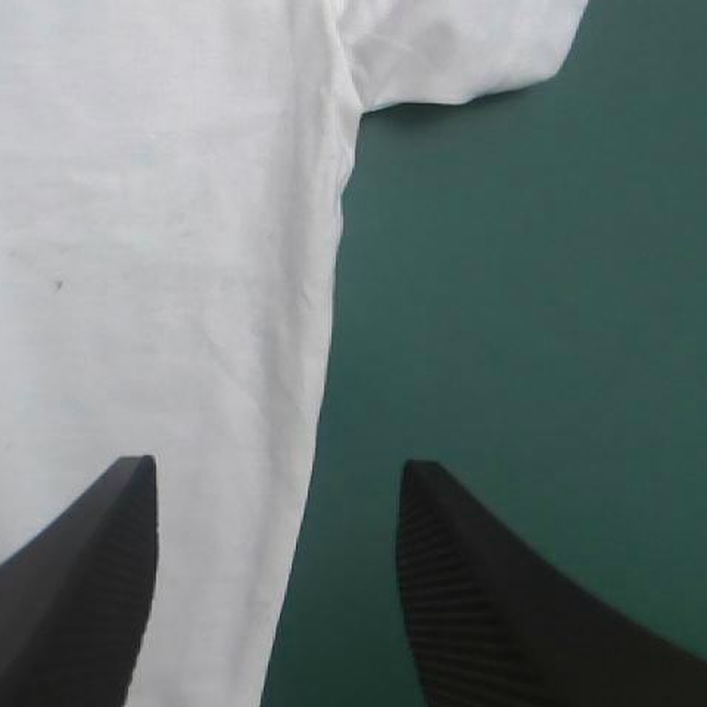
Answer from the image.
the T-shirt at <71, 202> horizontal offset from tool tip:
Left 6.4 cm.
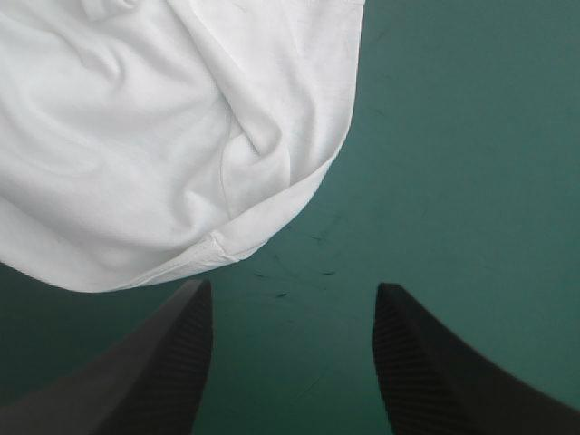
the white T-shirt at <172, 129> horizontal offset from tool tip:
Left 6.7 cm.
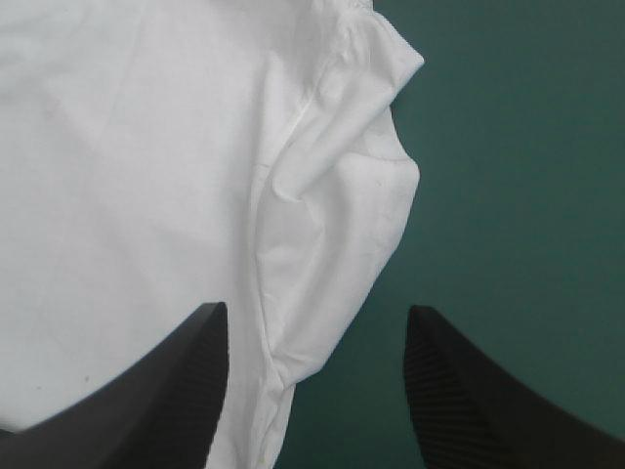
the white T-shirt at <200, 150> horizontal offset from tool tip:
Left 7.1 cm.
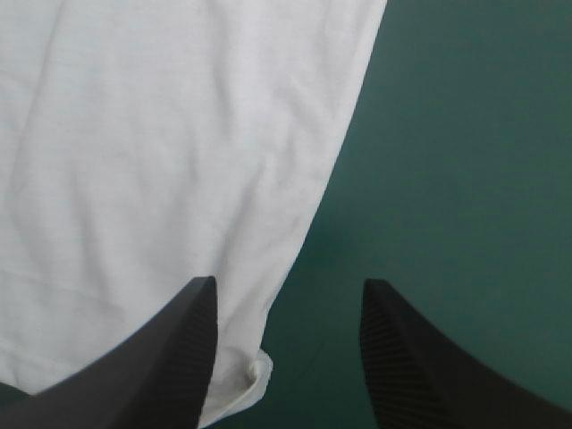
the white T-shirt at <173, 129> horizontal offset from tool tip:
Left 5.8 cm.
